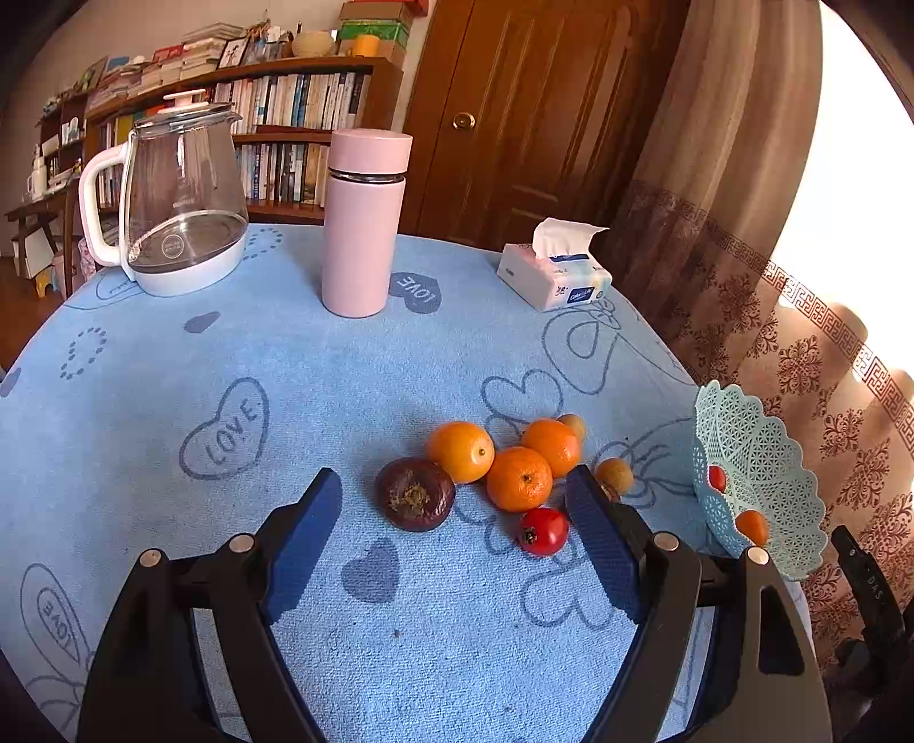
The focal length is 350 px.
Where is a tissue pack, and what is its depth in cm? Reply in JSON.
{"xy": [566, 277], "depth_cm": 37.6}
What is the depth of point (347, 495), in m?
0.19
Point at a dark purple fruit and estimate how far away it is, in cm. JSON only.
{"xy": [414, 491], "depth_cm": 17.5}
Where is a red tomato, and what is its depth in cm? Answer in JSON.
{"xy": [544, 527], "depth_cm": 17.6}
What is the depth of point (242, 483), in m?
0.17
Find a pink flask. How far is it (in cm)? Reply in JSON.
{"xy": [366, 179], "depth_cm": 22.4}
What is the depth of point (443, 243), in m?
0.46
